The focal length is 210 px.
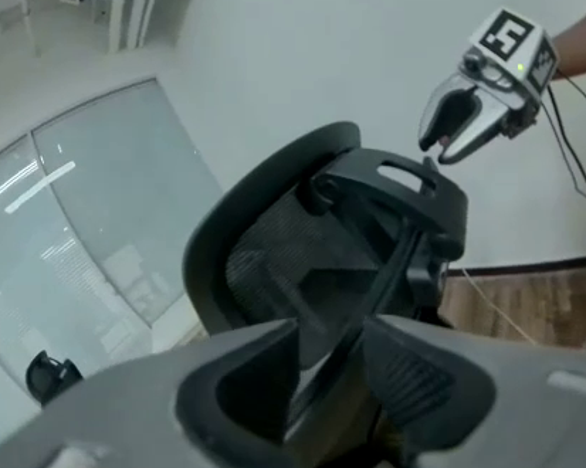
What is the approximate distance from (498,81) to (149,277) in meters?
1.80

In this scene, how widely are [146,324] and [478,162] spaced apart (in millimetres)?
2143

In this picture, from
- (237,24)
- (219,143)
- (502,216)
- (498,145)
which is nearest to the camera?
(498,145)

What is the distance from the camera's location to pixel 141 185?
1376mm

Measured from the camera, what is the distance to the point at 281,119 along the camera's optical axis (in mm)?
1255

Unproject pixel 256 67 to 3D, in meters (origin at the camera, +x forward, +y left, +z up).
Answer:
(1.119, 0.259, 1.030)

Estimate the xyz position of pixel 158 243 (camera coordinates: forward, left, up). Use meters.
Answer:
(1.432, 0.959, -0.077)

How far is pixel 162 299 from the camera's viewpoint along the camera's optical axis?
4.654 ft

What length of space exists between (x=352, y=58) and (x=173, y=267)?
169.0cm

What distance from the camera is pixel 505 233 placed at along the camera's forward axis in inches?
30.34

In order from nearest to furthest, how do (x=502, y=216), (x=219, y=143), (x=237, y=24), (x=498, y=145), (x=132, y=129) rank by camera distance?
(x=498, y=145) → (x=502, y=216) → (x=237, y=24) → (x=132, y=129) → (x=219, y=143)

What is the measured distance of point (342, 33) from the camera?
2.336ft

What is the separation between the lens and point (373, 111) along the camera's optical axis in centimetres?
86.9

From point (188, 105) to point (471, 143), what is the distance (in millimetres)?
2011

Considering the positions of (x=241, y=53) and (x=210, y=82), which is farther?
(x=210, y=82)

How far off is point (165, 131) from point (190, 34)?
0.83m

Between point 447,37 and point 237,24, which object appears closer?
point 447,37

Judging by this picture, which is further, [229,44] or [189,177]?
[189,177]

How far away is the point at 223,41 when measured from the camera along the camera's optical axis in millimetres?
1130

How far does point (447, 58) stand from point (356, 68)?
403 millimetres

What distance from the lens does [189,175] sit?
158.6 cm

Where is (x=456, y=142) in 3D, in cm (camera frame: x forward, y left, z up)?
(18.2, -17.8, 10.0)

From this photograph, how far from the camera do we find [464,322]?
0.86 metres
